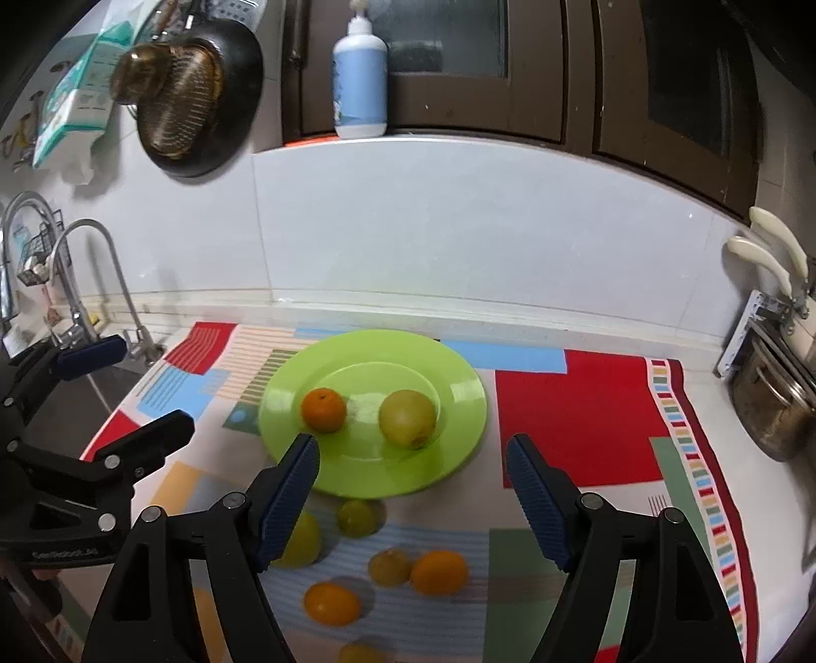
[request] Rebuilding this photo as paper cutout layers, should the yellow-green fruit at pixel x=406, y=413 be placed behind the curved metal tap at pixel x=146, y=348?
[reply] No
[request] In a depth map where nearer surfaces are rendered brighter, which of the curved metal tap or the yellow-green fruit at pixel x=406, y=413 would appear darker?
[reply] The curved metal tap
[request] If the aim is to nudge the curved metal tap so it ends up further from the yellow-green fruit at pixel x=406, y=413, should the gripper contact the curved metal tap on its left or right side from the camera's perspective?
[reply] Right
[request] If this photo were flipped vertically, which side of the yellow-green fruit at pixel x=406, y=413 would the curved metal tap appear on, left or right?
[reply] Left
